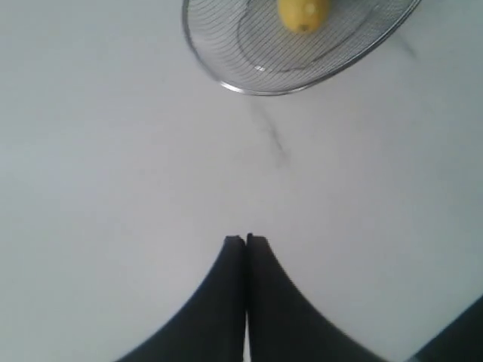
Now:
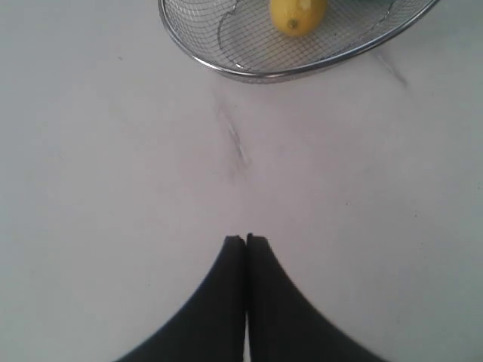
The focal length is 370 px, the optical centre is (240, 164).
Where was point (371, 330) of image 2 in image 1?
[404, 271]
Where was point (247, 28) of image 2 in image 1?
[262, 29]
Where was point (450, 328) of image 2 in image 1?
[465, 261]
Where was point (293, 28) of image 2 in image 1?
[304, 30]
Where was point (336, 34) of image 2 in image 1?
[344, 18]
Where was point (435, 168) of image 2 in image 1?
[446, 131]
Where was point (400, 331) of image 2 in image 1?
[426, 269]
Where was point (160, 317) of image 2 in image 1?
hidden
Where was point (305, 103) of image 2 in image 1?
[326, 92]
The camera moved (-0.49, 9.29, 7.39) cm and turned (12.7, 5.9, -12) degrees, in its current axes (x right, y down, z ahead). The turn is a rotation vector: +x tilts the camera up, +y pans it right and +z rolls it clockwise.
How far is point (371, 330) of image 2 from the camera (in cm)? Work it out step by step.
Same point in image 1: (404, 271)
Lens distortion: small
Corrected for the turn = (404, 271) rotated by (-12.7, -5.9, 12) degrees = (339, 392)
Shift in y = 392 - 330 = 62 px
Pixels from centre = 392 - 164 = 228 px
Depth = (focal length * move down - pixels from centre * move ahead) / shift = (370 * 9.29 - 228 * 7.39) / 62 = (3437.3 - 1684.92) / 62 = 1752.38 / 62 = 28.3 cm
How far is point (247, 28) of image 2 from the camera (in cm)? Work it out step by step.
Same point in image 1: (262, 29)
Lens distortion: small
Corrected for the turn = (262, 29) rotated by (-12.7, -5.9, 12) degrees = (242, 119)
Shift in y = 119 - 28 = 91 px
Pixels from centre = 119 - 164 = -45 px
Depth = (focal length * move down - pixels from centre * move ahead) / shift = (370 * 9.29 - (-45) * 7.39) / 91 = (3437.3 - (-332.55)) / 91 = 3769.85 / 91 = 41.4 cm
